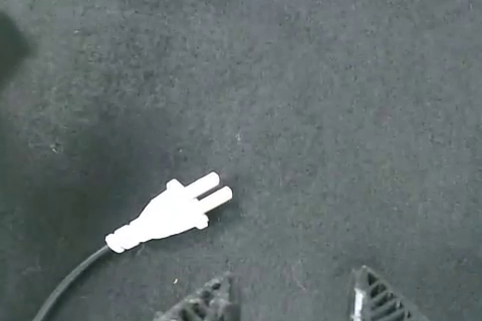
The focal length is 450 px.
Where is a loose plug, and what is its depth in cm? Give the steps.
Position in the image: (173, 213)
Endpoints: (161, 191), (174, 234)
Size in pixels = sqrt((174 - 161)^2 + (234 - 191)^2) = 45 px
Real size ≈ 1.8 cm
Depth = focal length * real size / size in pixels = 450 * 1.8 / 45 = 18.0 cm
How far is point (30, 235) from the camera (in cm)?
18.7
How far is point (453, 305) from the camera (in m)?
0.19
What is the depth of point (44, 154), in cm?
19.1
